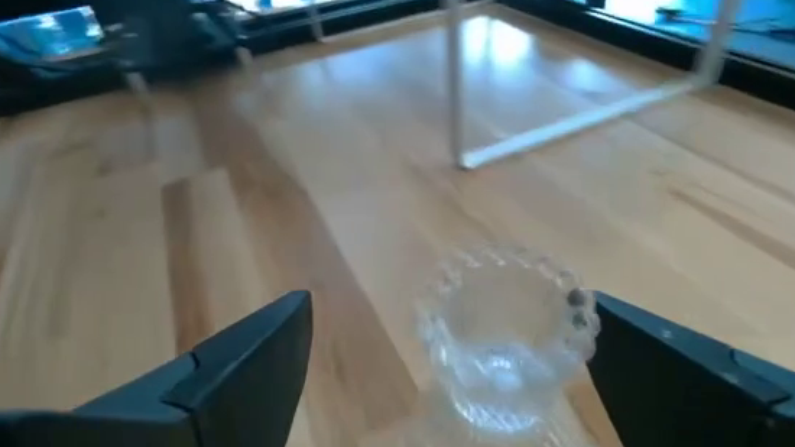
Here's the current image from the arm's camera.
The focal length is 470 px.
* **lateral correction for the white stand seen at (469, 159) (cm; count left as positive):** -2.7
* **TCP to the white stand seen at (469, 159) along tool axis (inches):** 8.0
